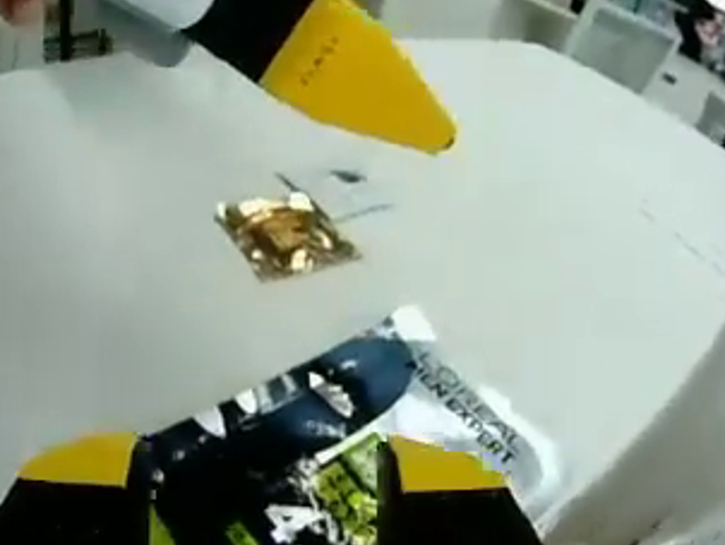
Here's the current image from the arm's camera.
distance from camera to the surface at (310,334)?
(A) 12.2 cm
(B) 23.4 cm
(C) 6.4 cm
B
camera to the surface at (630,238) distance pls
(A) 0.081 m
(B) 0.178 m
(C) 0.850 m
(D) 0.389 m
D
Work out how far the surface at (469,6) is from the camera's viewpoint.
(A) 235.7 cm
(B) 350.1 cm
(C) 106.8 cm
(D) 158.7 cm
A
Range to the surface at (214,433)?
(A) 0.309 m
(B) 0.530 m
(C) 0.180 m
C
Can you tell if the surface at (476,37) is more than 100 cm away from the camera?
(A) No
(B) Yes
B
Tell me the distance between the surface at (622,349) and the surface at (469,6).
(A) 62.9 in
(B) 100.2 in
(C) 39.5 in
B
